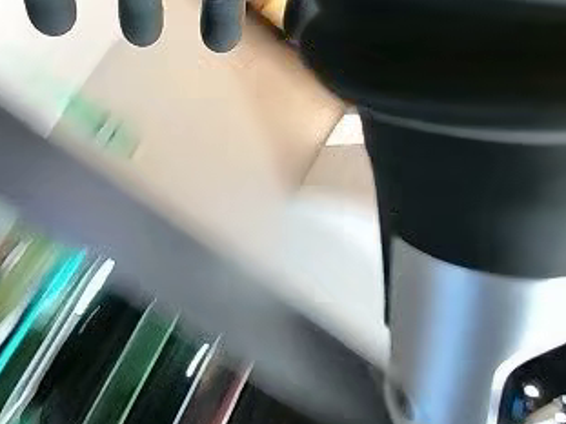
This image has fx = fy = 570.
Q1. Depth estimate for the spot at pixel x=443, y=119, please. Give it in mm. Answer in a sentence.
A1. The range from the camera to the spot at pixel x=443, y=119 is 70 millimeters.

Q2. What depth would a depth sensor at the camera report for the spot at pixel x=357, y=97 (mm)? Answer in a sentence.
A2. The estimated depth of the spot at pixel x=357, y=97 from the camera is 74 millimeters.

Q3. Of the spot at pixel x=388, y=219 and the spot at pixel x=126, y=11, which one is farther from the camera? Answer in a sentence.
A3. Of the spot at pixel x=126, y=11 and the spot at pixel x=388, y=219, the one sitting further away is the spot at pixel x=126, y=11.

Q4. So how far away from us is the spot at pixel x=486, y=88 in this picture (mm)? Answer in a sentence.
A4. The photo places the spot at pixel x=486, y=88 at a depth of 66 millimeters.

